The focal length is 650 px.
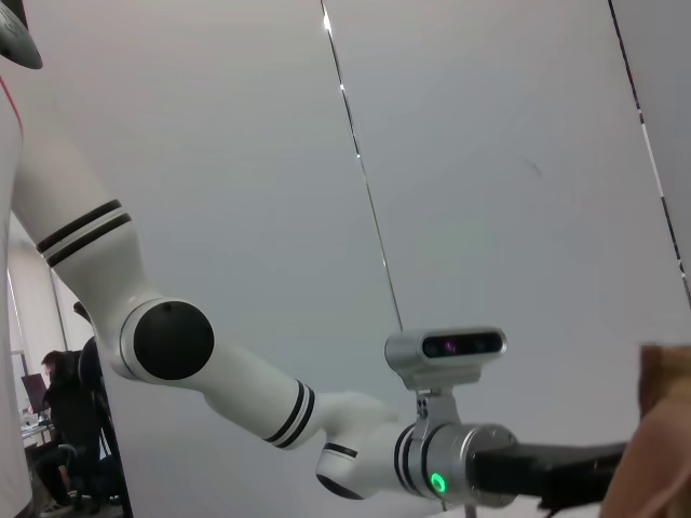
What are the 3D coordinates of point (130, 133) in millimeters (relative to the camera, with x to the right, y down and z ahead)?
(-296, -170, 876)

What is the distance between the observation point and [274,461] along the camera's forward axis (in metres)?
0.893

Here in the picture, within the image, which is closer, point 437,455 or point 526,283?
point 437,455

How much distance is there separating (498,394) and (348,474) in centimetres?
38.0

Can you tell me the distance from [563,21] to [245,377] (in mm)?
693

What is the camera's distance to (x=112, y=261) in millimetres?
549

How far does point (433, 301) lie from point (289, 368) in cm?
21.7

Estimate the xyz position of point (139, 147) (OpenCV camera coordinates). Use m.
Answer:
(-0.284, -0.151, 0.877)

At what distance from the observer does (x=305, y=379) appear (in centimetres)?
88.2

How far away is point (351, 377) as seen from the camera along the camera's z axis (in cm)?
88.9

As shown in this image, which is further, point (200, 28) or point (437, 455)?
point (200, 28)

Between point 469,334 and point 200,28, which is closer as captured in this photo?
point 469,334

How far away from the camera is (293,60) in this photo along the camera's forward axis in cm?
90.1

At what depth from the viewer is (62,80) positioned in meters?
0.871

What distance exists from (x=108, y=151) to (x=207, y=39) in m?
0.202

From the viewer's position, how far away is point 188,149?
0.882m

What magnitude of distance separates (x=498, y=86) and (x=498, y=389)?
42.4 centimetres

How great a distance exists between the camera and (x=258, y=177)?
890mm

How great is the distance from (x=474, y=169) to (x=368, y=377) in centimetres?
32.5

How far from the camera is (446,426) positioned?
0.523 meters

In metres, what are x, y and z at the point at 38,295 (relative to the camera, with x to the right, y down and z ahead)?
(-1.925, 0.212, 4.041)
